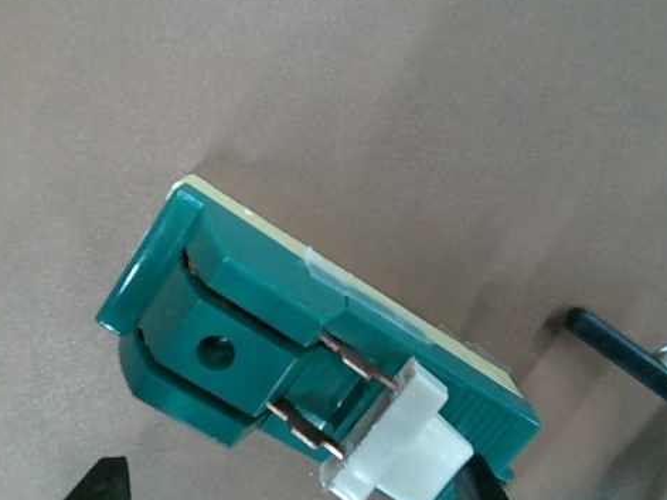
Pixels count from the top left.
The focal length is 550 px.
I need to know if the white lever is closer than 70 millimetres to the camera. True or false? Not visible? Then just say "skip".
False.

